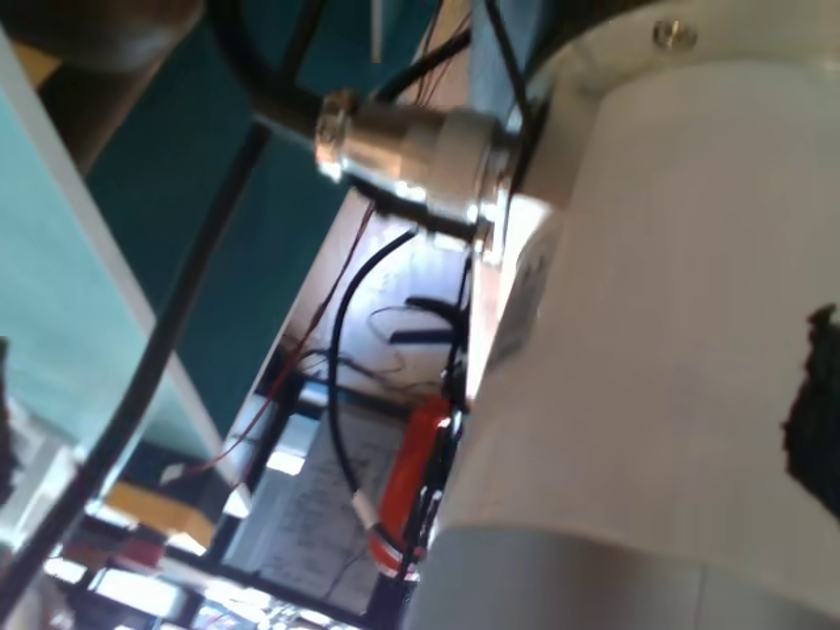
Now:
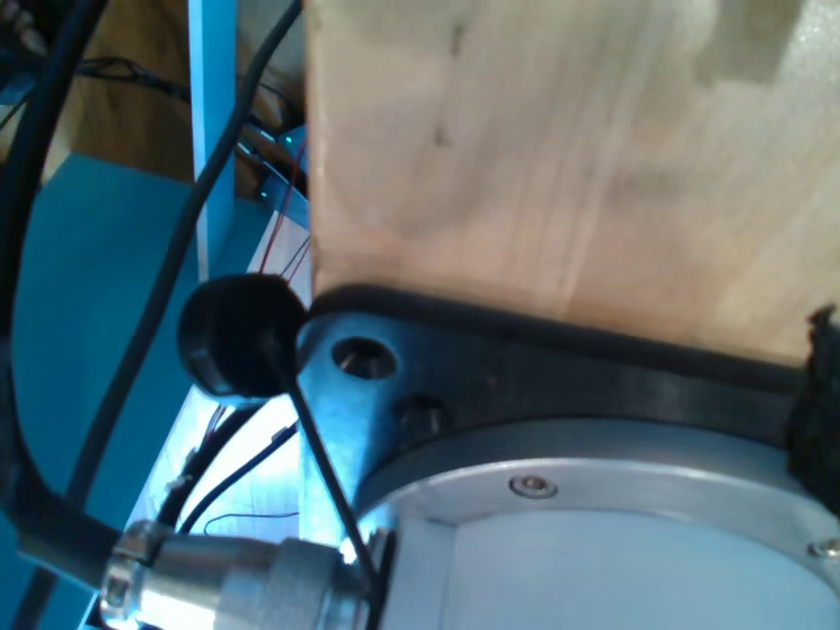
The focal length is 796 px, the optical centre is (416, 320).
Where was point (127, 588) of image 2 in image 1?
[336, 125]
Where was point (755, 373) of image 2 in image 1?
out of view
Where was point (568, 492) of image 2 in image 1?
[707, 39]
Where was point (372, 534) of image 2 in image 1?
[531, 96]
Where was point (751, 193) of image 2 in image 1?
out of view
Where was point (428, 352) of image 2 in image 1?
out of view
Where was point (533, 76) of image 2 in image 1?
out of view
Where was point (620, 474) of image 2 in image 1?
[755, 7]
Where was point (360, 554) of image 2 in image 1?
[520, 99]
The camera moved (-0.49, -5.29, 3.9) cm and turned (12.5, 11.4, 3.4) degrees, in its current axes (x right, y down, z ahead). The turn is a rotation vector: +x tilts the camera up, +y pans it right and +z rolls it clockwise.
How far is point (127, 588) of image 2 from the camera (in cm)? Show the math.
In image 1: (336, 125)
Lens distortion: small
Corrected for the turn = (336, 125) rotated by (-12.5, -11.4, -3.4) degrees = (168, 308)
Disparity in y = 308 - 588 = -280 px
Pixels from centre = 308 - 320 = -12 px
Depth = (focal length × move down - pixels from centre × move ahead) / disparity = (796 × (-5.29) - (-12) × 3.9) / (-280) = (-4210.84 - (-46.8)) / (-280) = -4164.04 / (-280) = 14.9 cm
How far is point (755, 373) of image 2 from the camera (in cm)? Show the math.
In image 1: out of view, so can't triangulate
Estimated depth ≈ 13.3 cm
